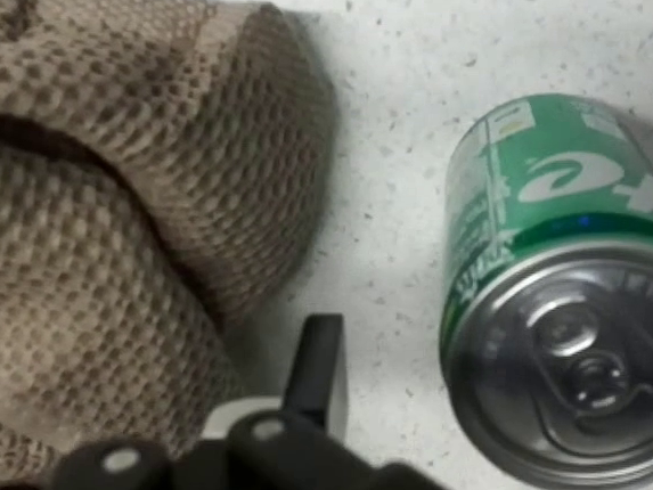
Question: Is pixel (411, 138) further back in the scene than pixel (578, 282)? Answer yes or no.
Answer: yes

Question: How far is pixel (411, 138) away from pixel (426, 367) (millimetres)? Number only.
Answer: 78

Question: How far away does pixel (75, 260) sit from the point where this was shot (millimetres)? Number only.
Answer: 198

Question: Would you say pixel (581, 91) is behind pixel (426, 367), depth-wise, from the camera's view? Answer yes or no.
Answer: no

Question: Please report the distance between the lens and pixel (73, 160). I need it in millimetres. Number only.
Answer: 202

